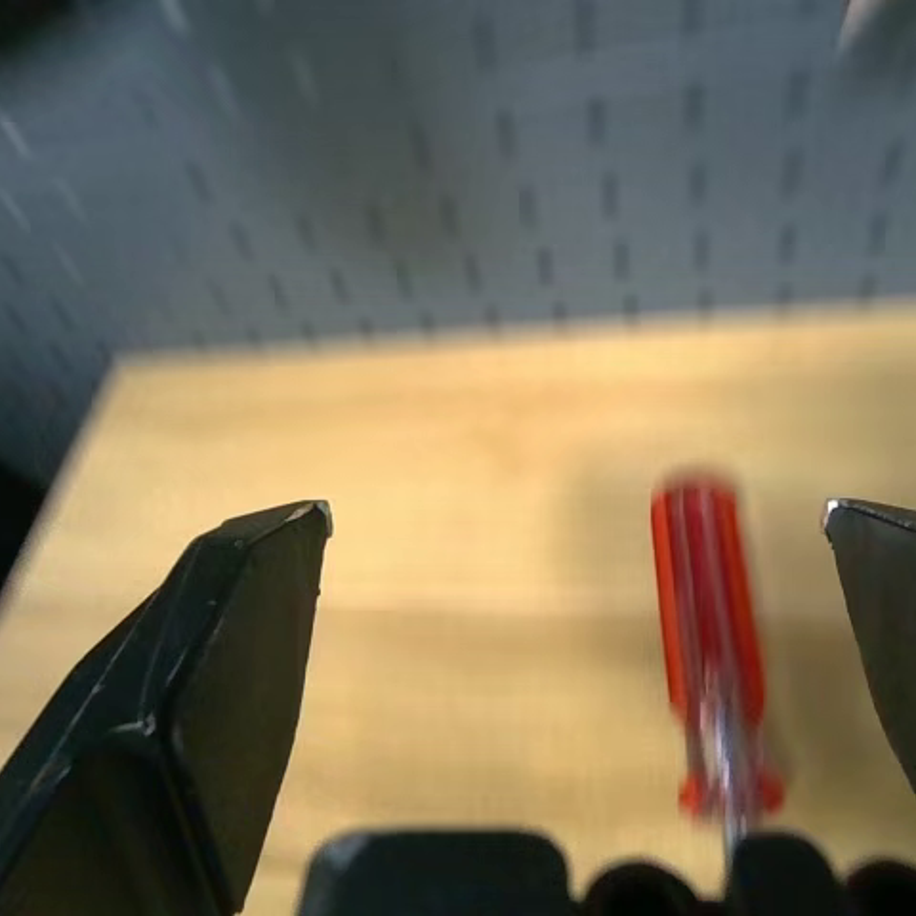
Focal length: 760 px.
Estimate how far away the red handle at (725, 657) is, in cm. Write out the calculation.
Actual size ~ 2.3 cm
Opposite edges: (664, 665), (760, 654)
Size in pixels = sqrt((760 - 664)**2 + (665 - 654)**2) = 97 px
Depth = focal length * actual size / size in pixels = 760 * 2.3 / 97 = 18.0 cm
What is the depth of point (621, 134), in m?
0.204
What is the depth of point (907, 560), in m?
0.086
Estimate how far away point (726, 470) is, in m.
0.223
